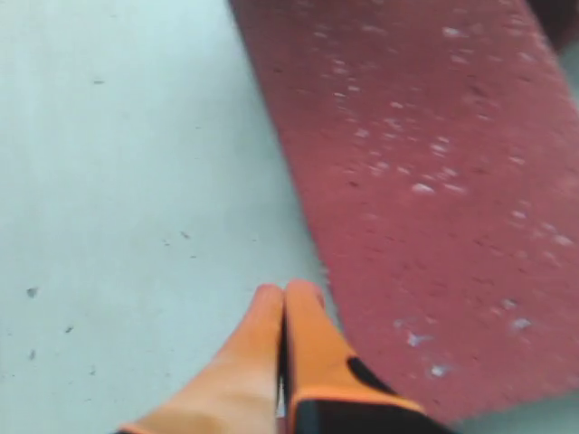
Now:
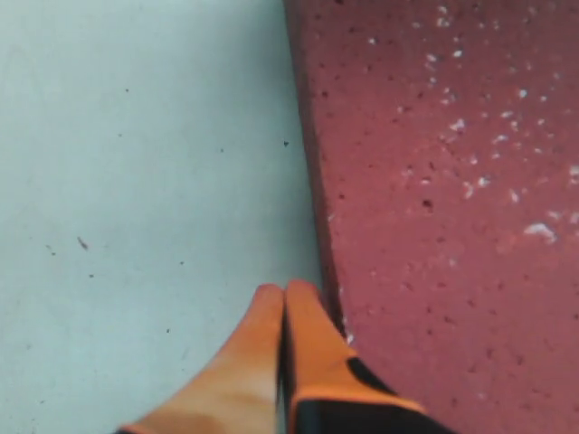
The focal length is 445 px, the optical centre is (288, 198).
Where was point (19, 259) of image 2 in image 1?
[142, 248]
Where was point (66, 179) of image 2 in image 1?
[166, 191]
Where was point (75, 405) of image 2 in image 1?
[188, 346]
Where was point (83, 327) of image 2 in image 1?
[188, 290]
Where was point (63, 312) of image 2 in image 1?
[173, 281]
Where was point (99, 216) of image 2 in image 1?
[190, 213]
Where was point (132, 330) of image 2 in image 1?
[220, 288]
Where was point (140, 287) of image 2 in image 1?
[222, 257]
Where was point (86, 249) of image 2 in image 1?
[184, 236]
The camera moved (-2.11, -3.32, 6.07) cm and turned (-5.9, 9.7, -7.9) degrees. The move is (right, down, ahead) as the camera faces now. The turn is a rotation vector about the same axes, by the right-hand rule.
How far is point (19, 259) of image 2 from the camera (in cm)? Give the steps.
In image 1: (142, 248)
Lens distortion: small
Without the rotation = (142, 248) rotated by (5.9, -9.7, 7.9) degrees = (51, 177)
Disparity in y = 177 - 259 = -82 px
Pixels from centre = 177 - 198 = -21 px
Depth = (focal length * move down - pixels from centre * move ahead) / disparity = (445 * (-3.32) - (-21) * 6.07) / (-82) = (-1477.4 - (-127.47)) / (-82) = -1349.93 / (-82) = 16.5 cm
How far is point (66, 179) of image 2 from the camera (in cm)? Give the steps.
In image 1: (166, 191)
Lens distortion: small
Without the rotation = (166, 191) rotated by (5.9, -9.7, 7.9) degrees = (84, 120)
Disparity in y = 120 - 179 = -59 px
Pixels from centre = 120 - 198 = -78 px
Depth = (focal length * move down - pixels from centre * move ahead) / disparity = (445 * (-3.32) - (-78) * 6.07) / (-59) = (-1477.4 - (-473.46)) / (-59) = -1003.94 / (-59) = 17.0 cm
